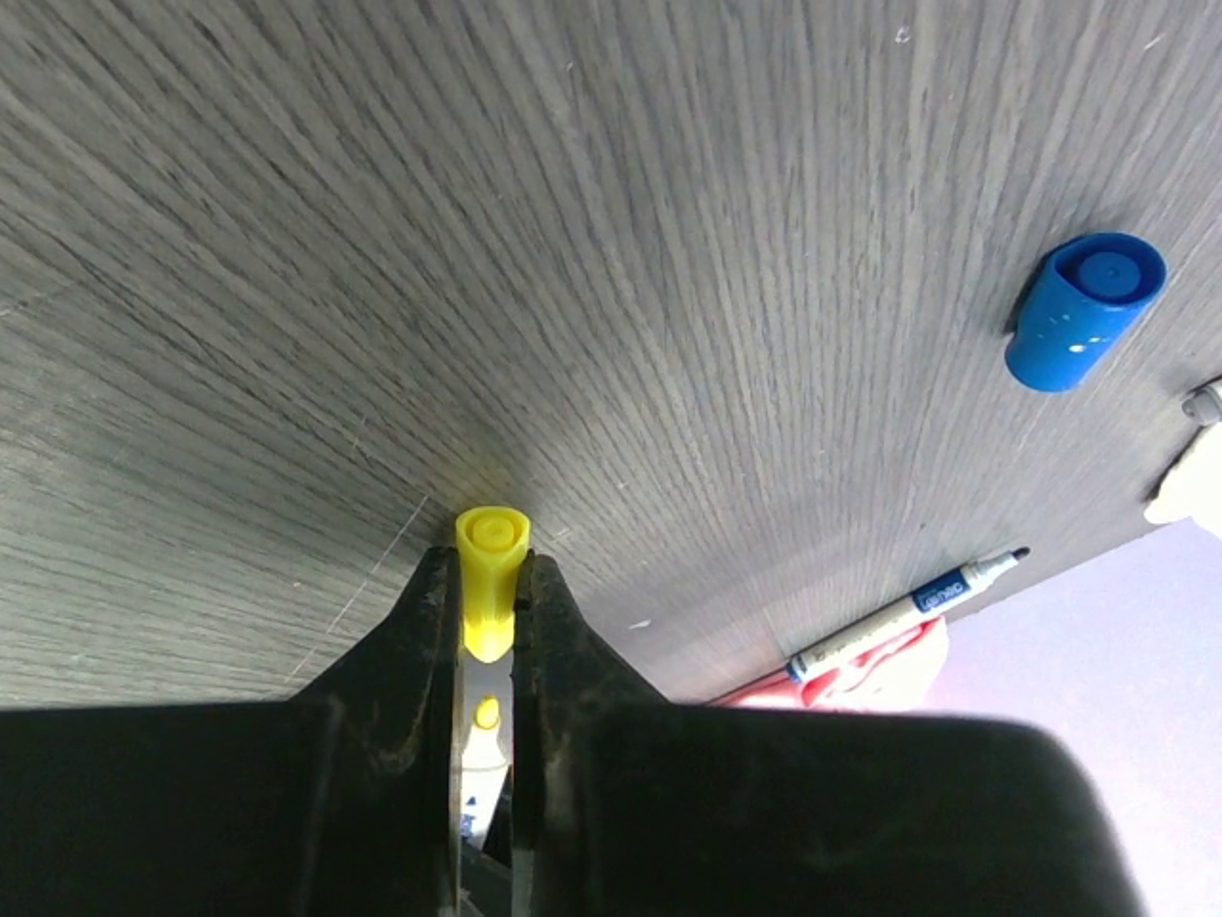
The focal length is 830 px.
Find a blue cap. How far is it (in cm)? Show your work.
Pixel: (1100, 276)
Endpoints: (1015, 373), (1137, 237)
Size in pixels = √((1137 − 1015)² + (373 − 237)²) = 183 px
Real size ≈ 3.0 cm
Depth = focal length × real size ÷ size in pixels = 830 × 3.0 ÷ 183 = 13.6 cm
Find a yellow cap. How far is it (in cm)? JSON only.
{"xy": [493, 526], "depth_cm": 13.8}
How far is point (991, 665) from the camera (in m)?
0.690
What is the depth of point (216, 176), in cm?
6.7
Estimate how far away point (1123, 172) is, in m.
0.123
